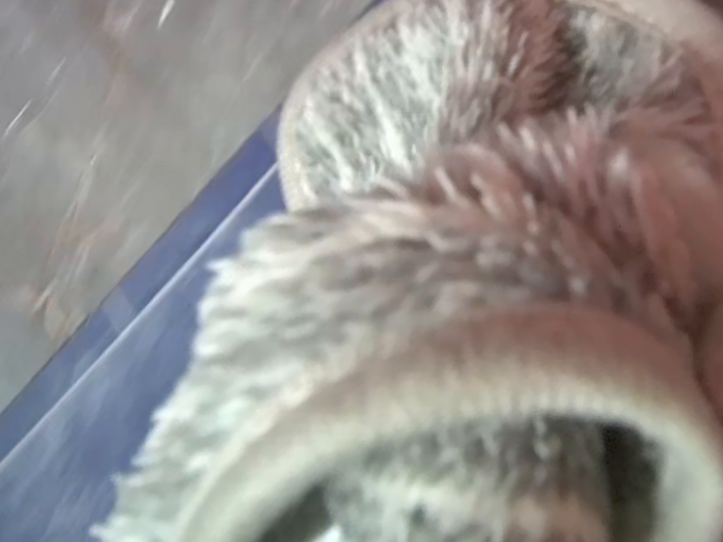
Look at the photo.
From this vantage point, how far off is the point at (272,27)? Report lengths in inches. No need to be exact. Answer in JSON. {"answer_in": 6}
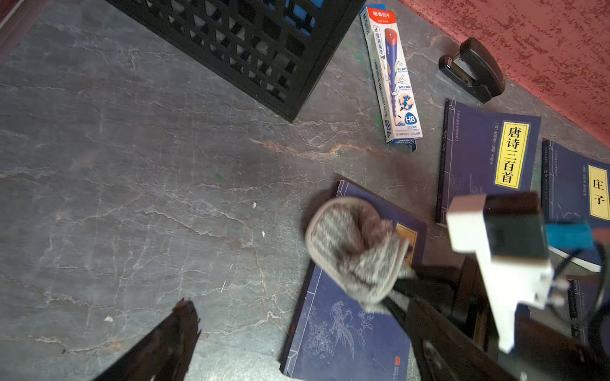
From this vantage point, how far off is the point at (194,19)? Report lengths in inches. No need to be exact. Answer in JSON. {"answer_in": 7}
